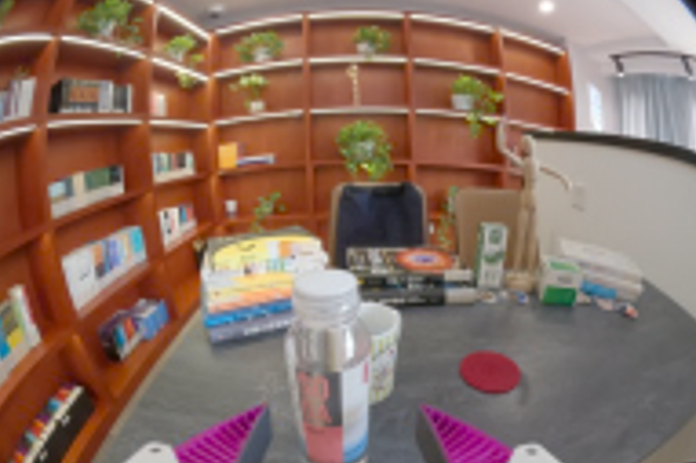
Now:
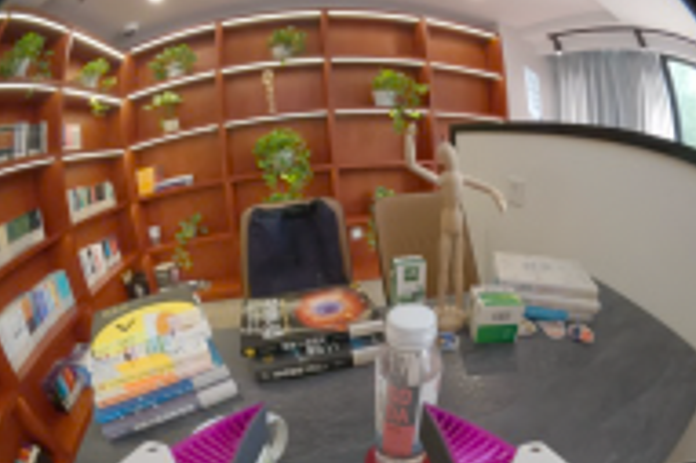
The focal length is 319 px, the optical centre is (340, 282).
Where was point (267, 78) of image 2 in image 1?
[353, 71]
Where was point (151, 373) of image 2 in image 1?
[269, 286]
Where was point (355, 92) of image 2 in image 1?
[435, 94]
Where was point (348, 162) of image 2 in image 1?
[425, 159]
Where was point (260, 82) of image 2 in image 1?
[345, 74]
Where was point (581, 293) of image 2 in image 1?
[628, 276]
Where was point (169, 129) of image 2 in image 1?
[254, 110]
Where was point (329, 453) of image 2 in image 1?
[429, 359]
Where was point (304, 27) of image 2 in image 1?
[388, 27]
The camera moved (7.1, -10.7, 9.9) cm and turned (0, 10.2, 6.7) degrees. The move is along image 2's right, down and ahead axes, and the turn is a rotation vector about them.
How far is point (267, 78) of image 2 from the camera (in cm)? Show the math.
In image 1: (353, 71)
Lens distortion: too large to triangulate
Depth by eye ≈ 193.7 cm
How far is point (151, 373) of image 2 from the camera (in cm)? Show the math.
In image 1: (269, 286)
Lens distortion: too large to triangulate
Depth by eye ≈ 39.1 cm
